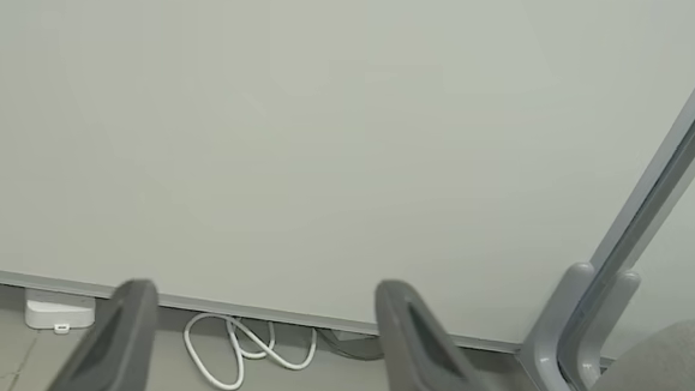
Depth order question: does point column 133, row 162 come after point column 589, row 337 going away from the camera?
1: No 2: Yes
1

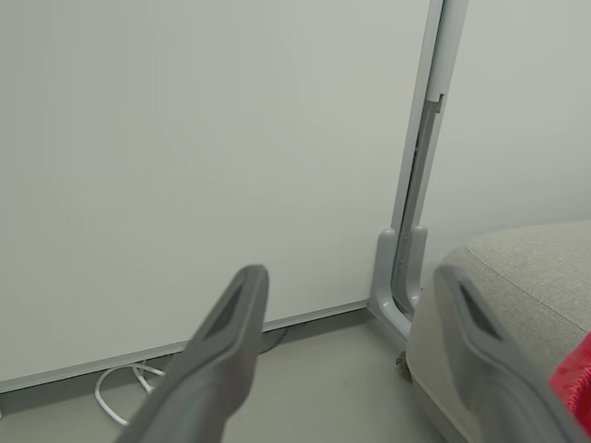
Depth order question: does point column 501, row 24 come after the white partition at pixel column 103, row 144 going away from the camera?
1: No 2: Yes
2

